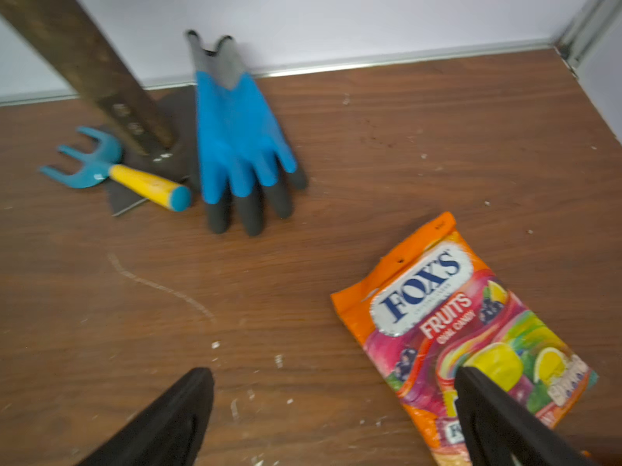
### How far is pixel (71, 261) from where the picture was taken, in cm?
approx. 28.5 cm

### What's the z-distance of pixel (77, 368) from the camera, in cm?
approx. 23.8 cm

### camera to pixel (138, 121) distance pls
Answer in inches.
approx. 11.3 in

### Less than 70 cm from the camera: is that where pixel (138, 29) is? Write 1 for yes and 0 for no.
1

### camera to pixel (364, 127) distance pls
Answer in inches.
approx. 12.9 in

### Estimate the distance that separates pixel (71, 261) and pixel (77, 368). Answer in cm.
approx. 10.6 cm

